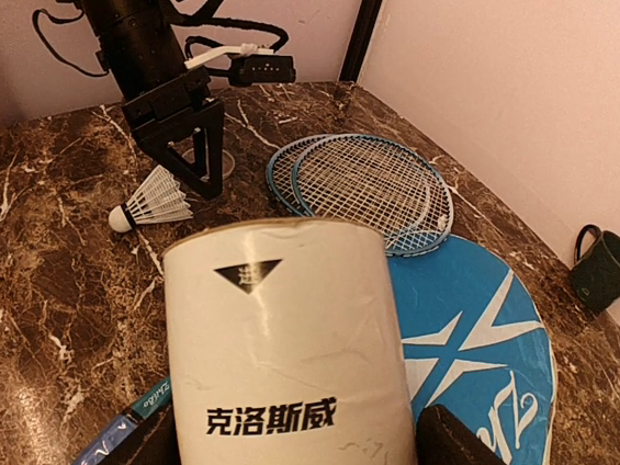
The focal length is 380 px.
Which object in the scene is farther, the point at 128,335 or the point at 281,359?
the point at 128,335

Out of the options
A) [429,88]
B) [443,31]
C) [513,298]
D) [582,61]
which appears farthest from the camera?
[429,88]

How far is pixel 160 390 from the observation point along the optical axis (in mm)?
225

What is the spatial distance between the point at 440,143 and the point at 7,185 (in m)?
0.693

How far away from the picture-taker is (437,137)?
0.669 m

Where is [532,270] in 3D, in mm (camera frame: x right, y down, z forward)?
(306, 51, 453)

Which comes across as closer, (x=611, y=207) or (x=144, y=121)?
(x=144, y=121)

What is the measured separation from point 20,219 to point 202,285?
1.206ft

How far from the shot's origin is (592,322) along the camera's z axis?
41.0 centimetres

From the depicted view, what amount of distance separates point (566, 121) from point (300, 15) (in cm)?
50.8

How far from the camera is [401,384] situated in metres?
0.076

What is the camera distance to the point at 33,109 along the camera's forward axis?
458 millimetres

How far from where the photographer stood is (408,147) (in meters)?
0.600

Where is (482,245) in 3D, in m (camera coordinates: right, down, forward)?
(0.228, 0.016, 0.462)

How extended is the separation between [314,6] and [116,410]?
720 mm

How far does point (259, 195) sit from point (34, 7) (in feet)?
1.423

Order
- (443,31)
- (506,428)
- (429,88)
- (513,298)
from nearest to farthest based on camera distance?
(506,428)
(513,298)
(443,31)
(429,88)

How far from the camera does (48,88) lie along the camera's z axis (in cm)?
45.5

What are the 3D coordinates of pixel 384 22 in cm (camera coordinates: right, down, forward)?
(15.7, -43.6, 68.9)

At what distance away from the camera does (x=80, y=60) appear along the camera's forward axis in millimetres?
463

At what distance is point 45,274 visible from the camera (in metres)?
0.279

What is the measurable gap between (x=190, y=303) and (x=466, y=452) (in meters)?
0.068

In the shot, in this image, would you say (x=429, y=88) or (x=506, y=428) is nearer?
(x=506, y=428)
